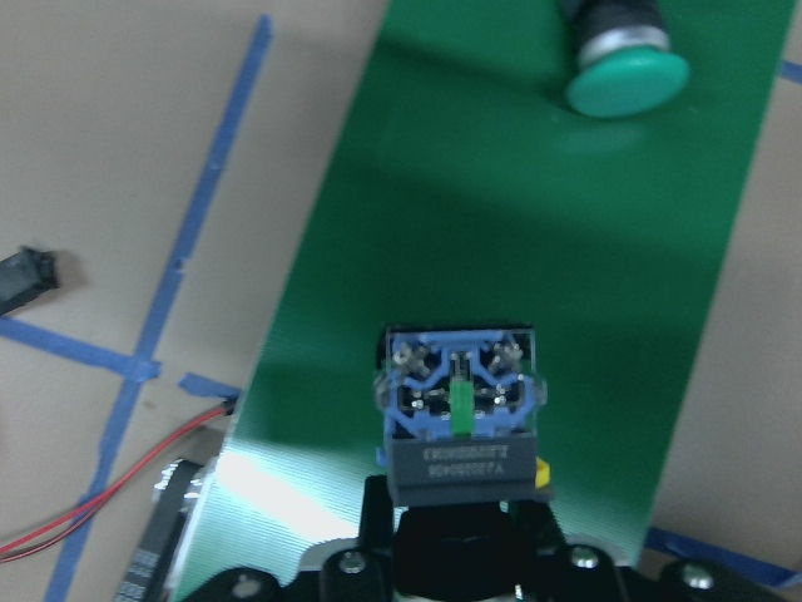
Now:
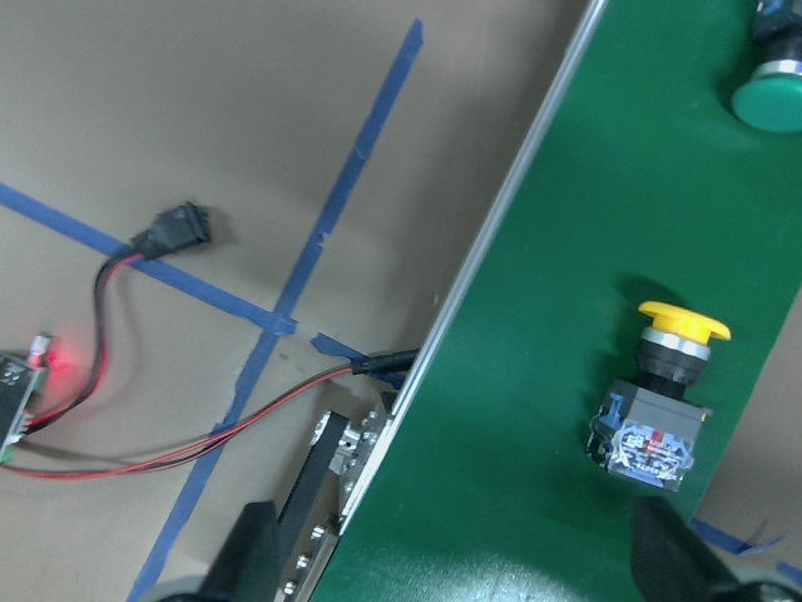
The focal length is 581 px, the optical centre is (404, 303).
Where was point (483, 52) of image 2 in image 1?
[337, 34]
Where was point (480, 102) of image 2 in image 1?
[342, 87]
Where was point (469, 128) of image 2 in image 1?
[333, 117]
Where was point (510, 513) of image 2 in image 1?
hidden
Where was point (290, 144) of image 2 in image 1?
[136, 170]
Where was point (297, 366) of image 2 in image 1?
[166, 414]
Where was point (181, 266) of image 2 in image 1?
[31, 319]
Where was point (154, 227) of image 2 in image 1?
out of view
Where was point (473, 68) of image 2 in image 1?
[328, 53]
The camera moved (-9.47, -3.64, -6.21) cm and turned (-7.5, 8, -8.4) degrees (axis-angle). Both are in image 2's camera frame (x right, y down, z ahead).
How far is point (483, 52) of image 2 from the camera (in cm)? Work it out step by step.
Same point in image 1: (337, 34)
Lens distortion: small
Without the rotation = (337, 34) rotated by (7.5, -8, 8.4) degrees = (295, -86)
Parallax in x = 295 - 483 = -188 px
Pixels from centre = 295 - 404 = -109 px
Depth = (focal length * move right - pixels from centre * move ahead) / parallax = (581 * (-9.47) - (-109) * (-6.21)) / (-188) = (-5502.07 - 676.89) / (-188) = -6178.96 / (-188) = 32.9 cm
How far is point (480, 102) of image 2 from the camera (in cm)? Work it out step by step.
Same point in image 1: (342, 87)
Lens distortion: small
Without the rotation = (342, 87) rotated by (7.5, -8, 8.4) degrees = (293, -24)
Parallax in x = 293 - 480 = -187 px
Pixels from centre = 293 - 404 = -111 px
Depth = (focal length * move right - pixels from centre * move ahead) / parallax = (581 * (-9.47) - (-111) * (-6.21)) / (-187) = (-5502.07 - 689.31) / (-187) = -6191.38 / (-187) = 33.1 cm
